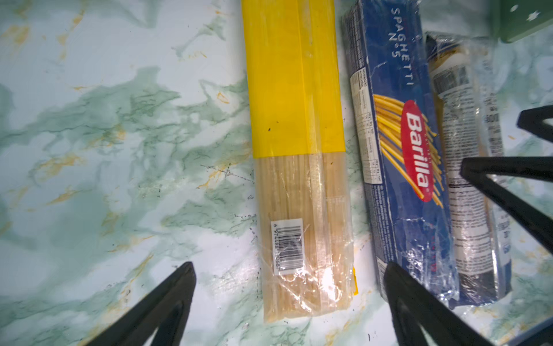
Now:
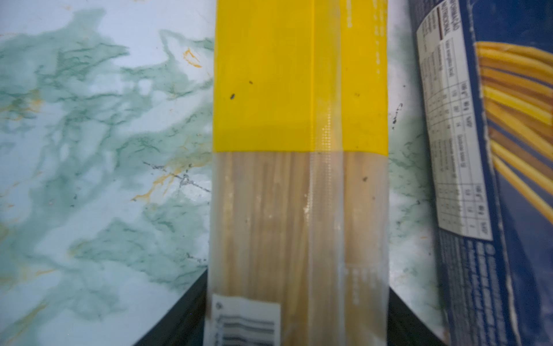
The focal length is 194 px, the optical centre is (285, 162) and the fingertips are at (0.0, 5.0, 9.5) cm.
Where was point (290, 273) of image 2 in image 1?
[305, 205]
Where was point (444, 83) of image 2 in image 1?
[362, 111]
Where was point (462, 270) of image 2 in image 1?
[373, 199]
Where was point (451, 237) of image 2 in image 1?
[368, 186]
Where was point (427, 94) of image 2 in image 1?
[356, 114]
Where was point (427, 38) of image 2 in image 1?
[354, 86]
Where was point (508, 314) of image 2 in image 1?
[388, 213]
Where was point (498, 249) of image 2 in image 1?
[384, 186]
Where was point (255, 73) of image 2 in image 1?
[279, 117]
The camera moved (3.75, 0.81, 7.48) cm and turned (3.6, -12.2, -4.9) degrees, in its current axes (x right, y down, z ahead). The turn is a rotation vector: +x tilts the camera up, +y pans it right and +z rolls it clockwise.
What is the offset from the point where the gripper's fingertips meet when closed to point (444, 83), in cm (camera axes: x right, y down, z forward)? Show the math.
Same point in image 1: (362, 111)
Lens distortion: small
Without the rotation = (362, 111) rotated by (-3.6, 12.2, 4.9) degrees = (418, 128)
Disparity in y = 128 − 83 = 45 px
Pixels from centre = 128 − 162 = -34 px
Depth = (focal length × move down − pixels from centre × move ahead) ÷ disparity = (194 × 0.81 − (-34) × 7.48) ÷ 45 = (157.14 − (-254.32)) ÷ 45 = 411.46 ÷ 45 = 9.1 cm
Right of the camera ≈ 7.5 cm
Down from the camera ≈ -3.5 cm
From the fingertips = (right, down, depth) − fingertips = (7.5, -3.5, 9.1) − (0.0, 5.0, 9.5) = (7.5, -8.5, -0.4) cm
Between the fingers? no
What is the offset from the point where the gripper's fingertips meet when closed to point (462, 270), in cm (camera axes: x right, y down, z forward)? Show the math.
Same point in image 1: (373, 199)
Lens distortion: small
Without the rotation = (373, 199) rotated by (-3.6, 12.2, 4.9) degrees = (426, 228)
Disparity in y = 228 − 270 = -42 px
Pixels from centre = 228 − 162 = 66 px
Depth = (focal length × move down − pixels from centre × move ahead) ÷ disparity = (194 × 0.81 − 66 × 7.48) ÷ (-42) = (157.14 − 493.68) ÷ (-42) = -336.54 ÷ (-42) = 8.0 cm
Right of the camera ≈ 7.3 cm
Down from the camera ≈ 4.2 cm
From the fingertips = (right, down, depth) − fingertips = (7.3, 4.2, 8.0) − (0.0, 5.0, 9.5) = (7.3, -0.8, -1.5) cm
Between the fingers? no
